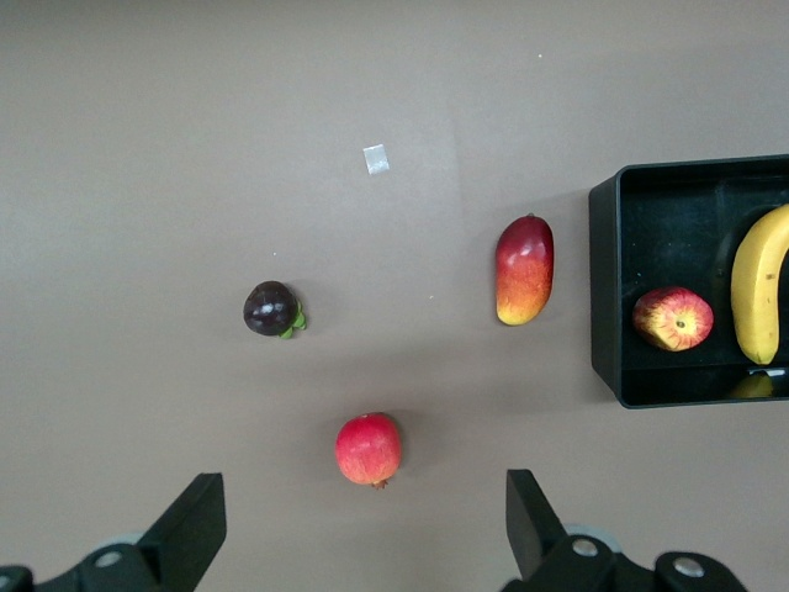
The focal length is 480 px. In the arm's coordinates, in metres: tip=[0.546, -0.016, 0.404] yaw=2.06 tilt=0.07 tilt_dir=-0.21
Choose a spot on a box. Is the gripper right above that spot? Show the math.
Box: pixel (600, 297)
Spot straight below the gripper: (405, 304)
Offset right in the image ≈ 0.219 m
Offset up in the image ≈ 0.008 m
Image right, in the arm's axes = (cos(yaw), sin(yaw)) = (cos(2.06), sin(2.06)) = (-0.470, 0.883)
Image up, in the arm's axes = (-sin(yaw), cos(yaw)) = (-0.883, -0.470)
Move = offset right × image right + offset up × image up = 0.219 × (-0.470, 0.883) + 0.008 × (-0.883, -0.470) = (-0.110, 0.190) m
Goal = tip + move = (0.546, -0.016) + (-0.110, 0.190) = (0.436, 0.174) m
Distance to move = √((-0.110)² + 0.190²) = 0.220 m
Lined up (within 0.02 m)? 0.220 ≥ 0.02, so no
